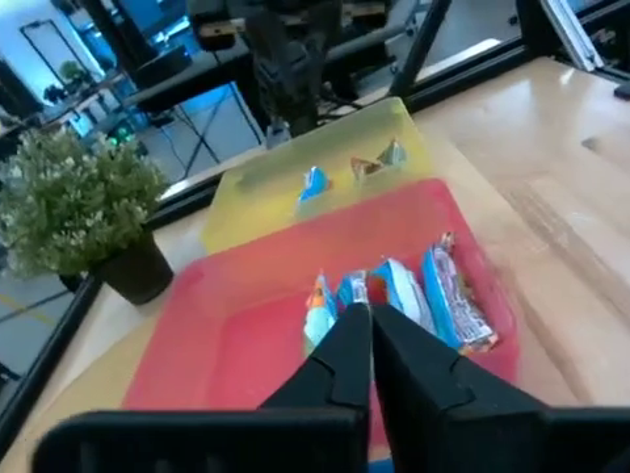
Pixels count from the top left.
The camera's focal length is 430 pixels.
Input: Which one's further back, point (201, 83) or point (108, 222)?
Output: Point (201, 83).
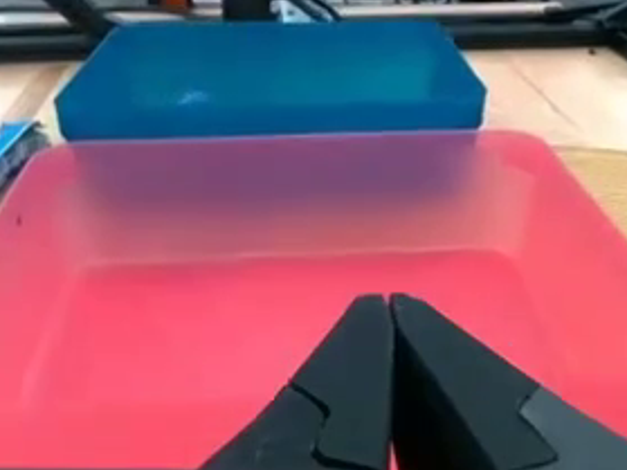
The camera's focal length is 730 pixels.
Input: Which one's further back, point (331, 39) or point (183, 194)?
Output: Point (331, 39).
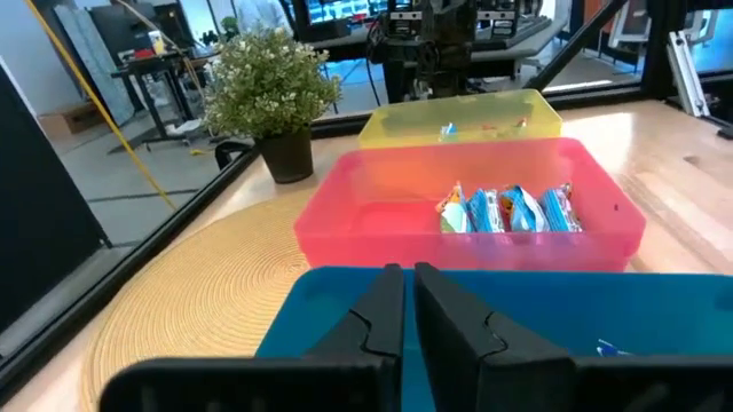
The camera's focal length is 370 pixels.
Input: Which one's further back, point (548, 31) or point (47, 393)?
Output: Point (548, 31).
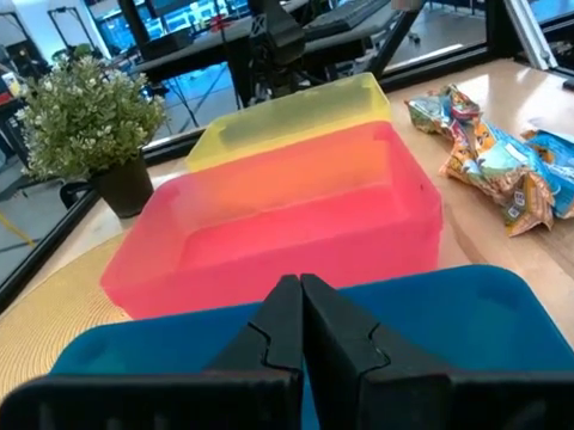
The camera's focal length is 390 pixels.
Input: Which one's further back, point (240, 133) or point (555, 147)?
Output: Point (240, 133).
